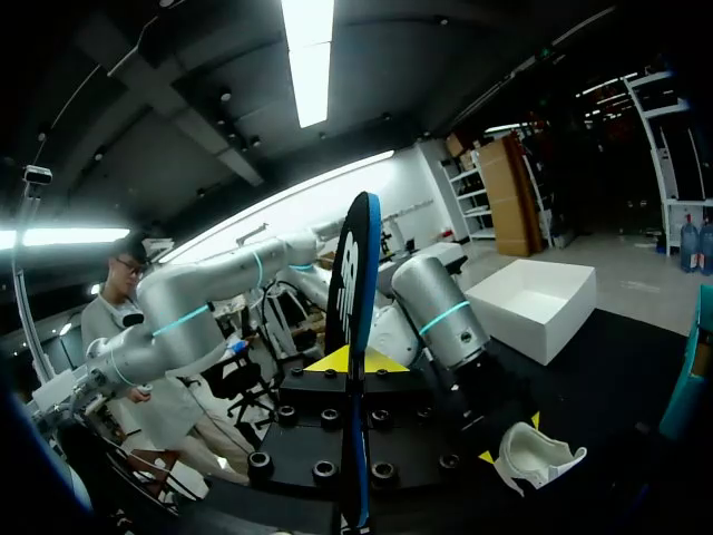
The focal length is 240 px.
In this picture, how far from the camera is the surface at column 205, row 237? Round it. 450 centimeters.
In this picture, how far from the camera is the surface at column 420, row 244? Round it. 506 centimeters.
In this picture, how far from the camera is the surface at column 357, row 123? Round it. 437 centimeters.
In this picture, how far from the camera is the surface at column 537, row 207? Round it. 269 centimeters.
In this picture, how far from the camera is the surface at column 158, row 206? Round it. 356 centimeters.
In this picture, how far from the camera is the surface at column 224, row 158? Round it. 284 centimeters.
